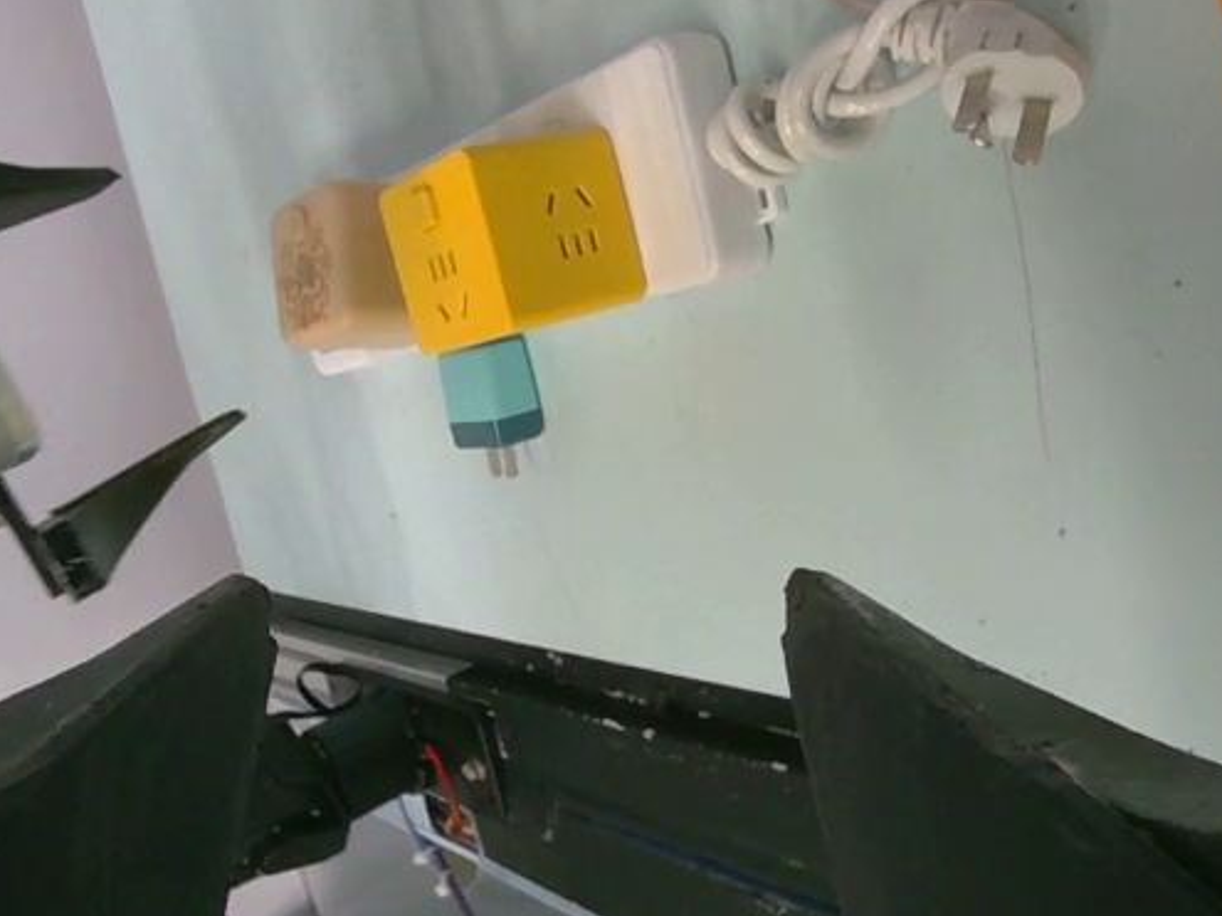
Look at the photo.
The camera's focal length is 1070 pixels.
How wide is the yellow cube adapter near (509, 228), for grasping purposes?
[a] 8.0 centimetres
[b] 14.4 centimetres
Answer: a
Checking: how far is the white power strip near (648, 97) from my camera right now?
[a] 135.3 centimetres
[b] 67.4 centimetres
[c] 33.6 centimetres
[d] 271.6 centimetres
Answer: c
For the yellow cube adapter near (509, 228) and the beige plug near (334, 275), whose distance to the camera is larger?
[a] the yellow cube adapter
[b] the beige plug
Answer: b
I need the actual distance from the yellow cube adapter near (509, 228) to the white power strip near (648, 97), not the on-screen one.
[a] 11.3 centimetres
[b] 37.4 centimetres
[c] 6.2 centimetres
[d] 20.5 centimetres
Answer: c
